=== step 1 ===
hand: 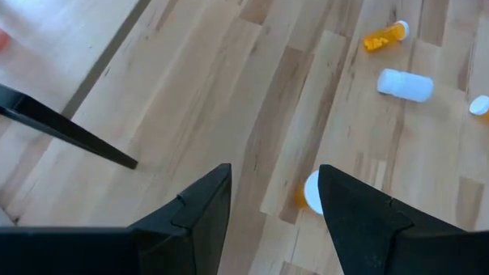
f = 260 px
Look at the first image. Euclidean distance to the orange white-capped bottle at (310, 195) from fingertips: 153 mm
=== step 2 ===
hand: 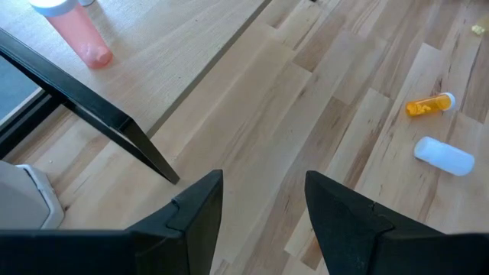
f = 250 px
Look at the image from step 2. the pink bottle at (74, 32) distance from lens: 169 mm
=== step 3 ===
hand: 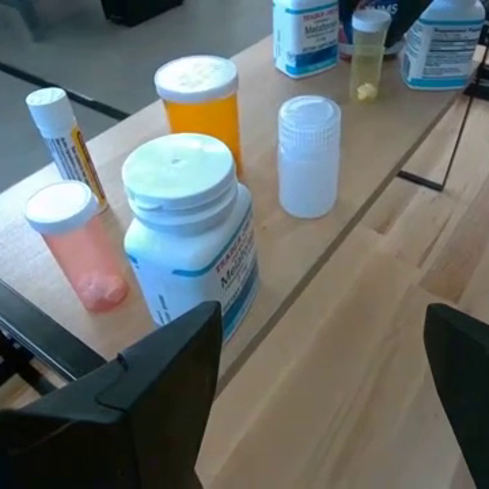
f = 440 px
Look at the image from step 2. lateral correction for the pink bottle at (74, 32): left 129 mm
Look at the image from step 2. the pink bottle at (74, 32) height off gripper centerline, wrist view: up 67 mm
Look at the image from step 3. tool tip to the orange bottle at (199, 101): 169 mm
